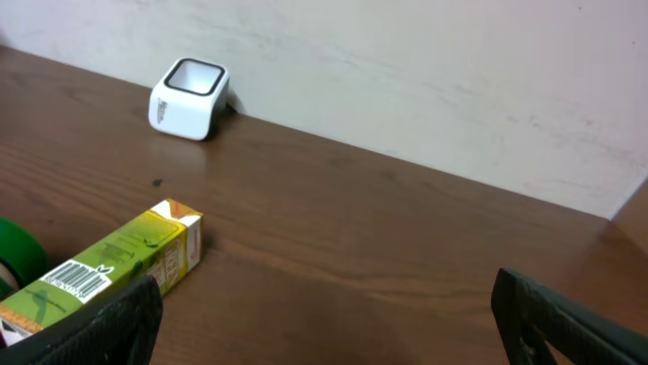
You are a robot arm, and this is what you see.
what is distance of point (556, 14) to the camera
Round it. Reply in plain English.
Point (556, 14) lies at roughly 50cm from the camera.
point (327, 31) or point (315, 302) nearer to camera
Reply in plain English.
Looking at point (327, 31) and point (315, 302), the camera sits closer to point (315, 302).
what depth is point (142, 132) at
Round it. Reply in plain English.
Looking through the camera, point (142, 132) is about 47cm away.
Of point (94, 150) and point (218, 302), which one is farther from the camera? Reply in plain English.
Of point (218, 302) and point (94, 150), the one with the larger depth is point (94, 150).
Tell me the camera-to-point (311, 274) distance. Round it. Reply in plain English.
Point (311, 274) has a depth from the camera of 32cm.
